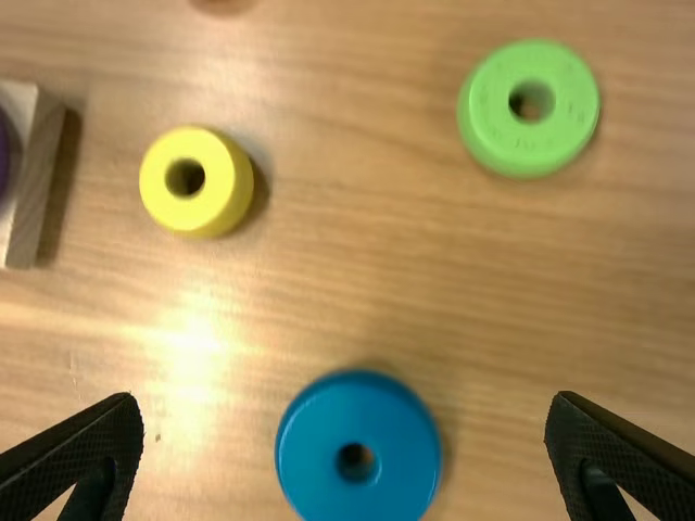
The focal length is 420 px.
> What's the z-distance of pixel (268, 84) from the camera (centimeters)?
approx. 19.3 cm
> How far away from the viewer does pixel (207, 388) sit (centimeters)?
approx. 19.1 cm
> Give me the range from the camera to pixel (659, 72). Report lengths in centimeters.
approx. 17.2 cm
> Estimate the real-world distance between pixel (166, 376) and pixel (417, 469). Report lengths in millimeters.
approx. 118 mm
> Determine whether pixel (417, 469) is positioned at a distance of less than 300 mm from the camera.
yes
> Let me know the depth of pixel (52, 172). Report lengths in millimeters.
approx. 202 mm
